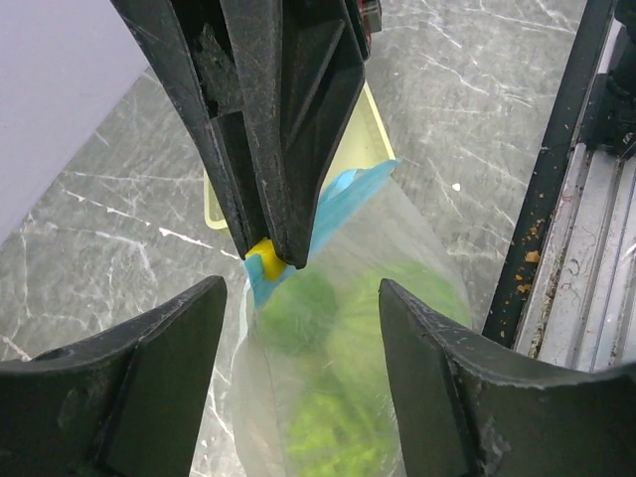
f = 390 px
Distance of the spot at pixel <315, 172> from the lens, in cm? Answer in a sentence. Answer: Relative to the camera, the spot at pixel <315, 172> sits at a depth of 12.7 centimetres.
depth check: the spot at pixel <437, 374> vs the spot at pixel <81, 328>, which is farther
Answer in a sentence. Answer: Between the spot at pixel <437, 374> and the spot at pixel <81, 328>, the more distant from the lens is the spot at pixel <81, 328>.
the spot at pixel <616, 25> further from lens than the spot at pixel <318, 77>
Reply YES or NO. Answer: YES
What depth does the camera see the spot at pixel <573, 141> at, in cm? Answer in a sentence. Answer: From where the picture was taken, the spot at pixel <573, 141> is about 45.3 centimetres away.
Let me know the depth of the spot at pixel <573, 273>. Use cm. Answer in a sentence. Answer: The camera sees the spot at pixel <573, 273> at a depth of 37.3 centimetres.
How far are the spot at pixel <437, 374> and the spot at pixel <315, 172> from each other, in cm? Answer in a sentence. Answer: Measured point to point, the spot at pixel <437, 374> and the spot at pixel <315, 172> are 7.1 centimetres apart.
